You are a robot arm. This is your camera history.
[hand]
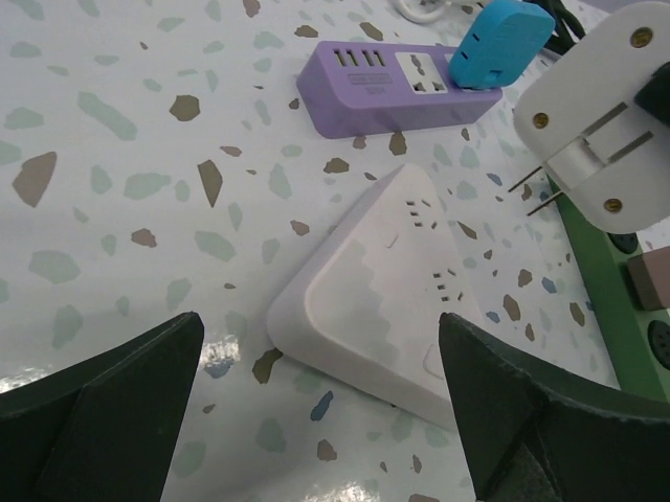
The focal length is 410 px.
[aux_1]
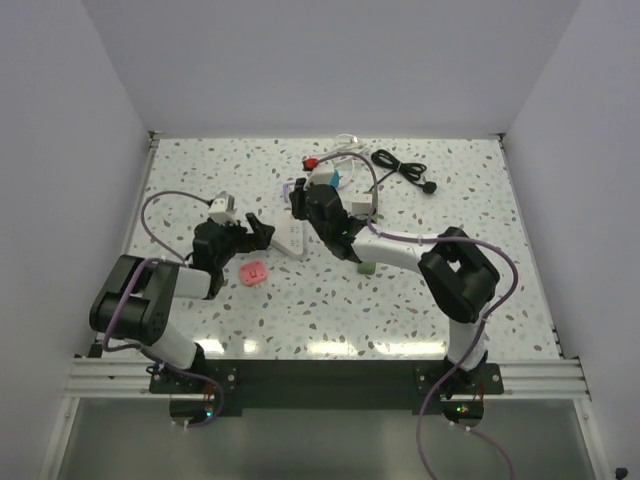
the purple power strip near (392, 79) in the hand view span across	5.7 centimetres.
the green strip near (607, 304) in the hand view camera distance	31.1 centimetres.
